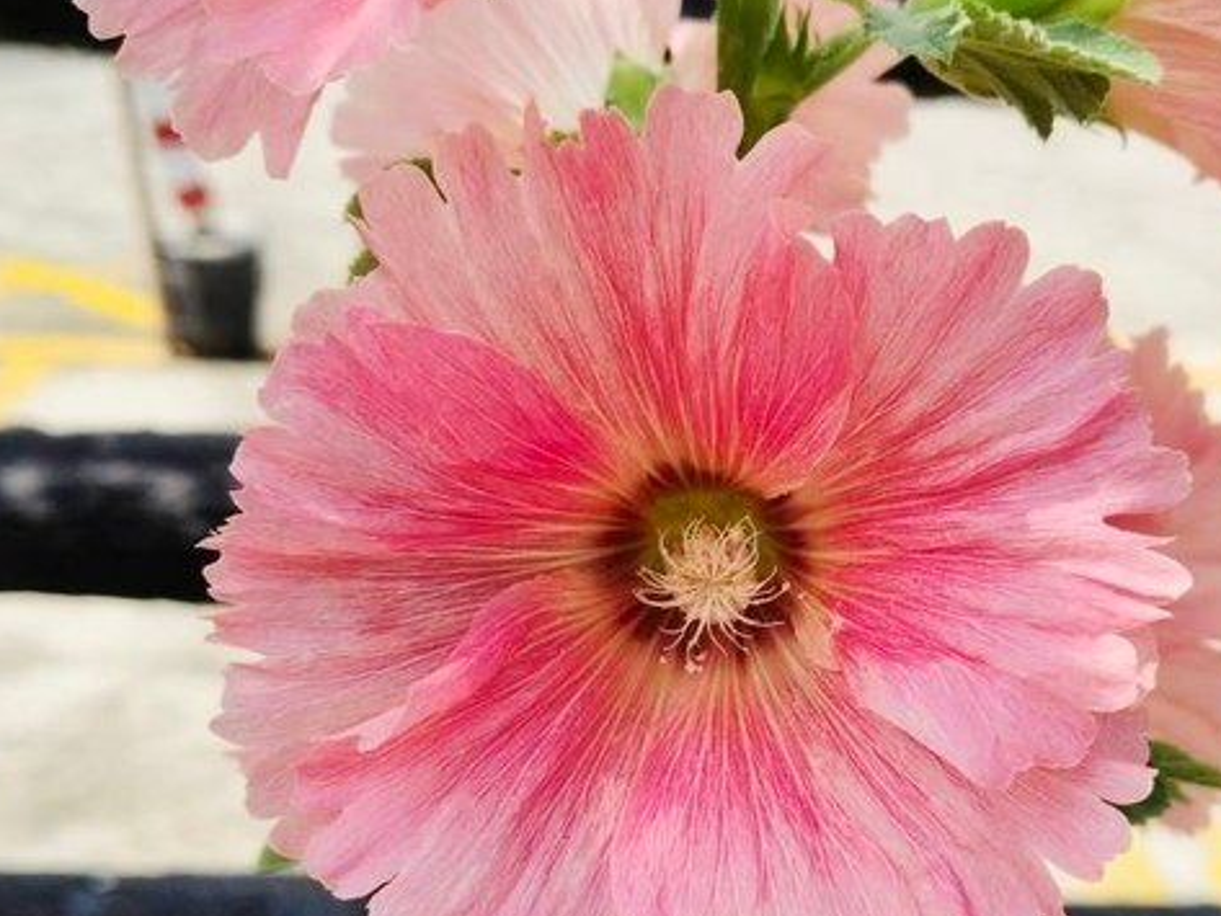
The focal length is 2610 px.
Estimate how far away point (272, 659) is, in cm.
28.2
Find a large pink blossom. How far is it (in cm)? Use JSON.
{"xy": [690, 589], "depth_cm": 28.7}
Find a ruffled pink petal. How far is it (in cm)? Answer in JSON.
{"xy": [992, 504], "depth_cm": 27.8}
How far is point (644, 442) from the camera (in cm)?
28.5
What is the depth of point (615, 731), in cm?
28.8
